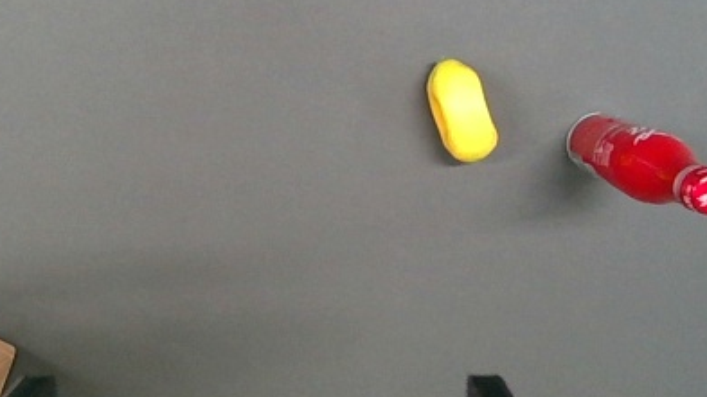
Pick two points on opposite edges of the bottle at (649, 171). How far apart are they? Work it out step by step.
True span ≈ 5.1 cm
Edges: (641, 201), (662, 131)
Span in the image = √((662 − 641)² + (201 − 131)²) = 73 px
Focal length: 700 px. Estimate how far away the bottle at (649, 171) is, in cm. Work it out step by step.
Depth = focal length × true span / span in the image = 700 × 5.1 / 73 = 48.9 cm
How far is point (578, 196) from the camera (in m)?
0.599
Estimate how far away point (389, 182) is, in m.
0.599
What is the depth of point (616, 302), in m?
0.616
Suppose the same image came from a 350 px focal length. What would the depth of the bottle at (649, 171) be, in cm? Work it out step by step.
Depth = focal length × true span / span in the image = 350 × 5.1 / 73 = 24.5 cm
